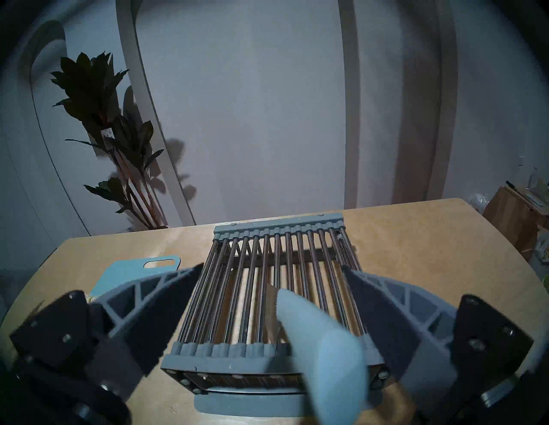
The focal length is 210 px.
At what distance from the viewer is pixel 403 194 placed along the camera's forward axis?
5.530ft

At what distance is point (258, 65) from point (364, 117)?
2.635 feet

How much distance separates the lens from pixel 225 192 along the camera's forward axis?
1.751 metres

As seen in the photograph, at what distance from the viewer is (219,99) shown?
1371 millimetres

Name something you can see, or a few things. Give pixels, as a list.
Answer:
- knife (320, 353)

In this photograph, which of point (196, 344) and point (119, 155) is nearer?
point (196, 344)

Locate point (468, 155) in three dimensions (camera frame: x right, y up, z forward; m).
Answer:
(1.442, 0.423, 1.281)

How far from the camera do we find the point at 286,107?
1224mm

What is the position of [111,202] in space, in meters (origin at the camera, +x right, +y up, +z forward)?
(-1.504, 0.097, 1.807)

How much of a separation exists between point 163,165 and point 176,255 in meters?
1.291

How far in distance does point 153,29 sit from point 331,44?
3.797ft

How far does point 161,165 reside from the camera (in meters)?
1.469

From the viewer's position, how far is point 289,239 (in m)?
0.306

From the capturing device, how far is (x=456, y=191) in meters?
1.429

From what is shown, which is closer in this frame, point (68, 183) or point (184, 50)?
point (184, 50)

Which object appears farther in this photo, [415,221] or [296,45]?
[296,45]

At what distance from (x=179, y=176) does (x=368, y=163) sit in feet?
4.968

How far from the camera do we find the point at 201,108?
140.8 cm
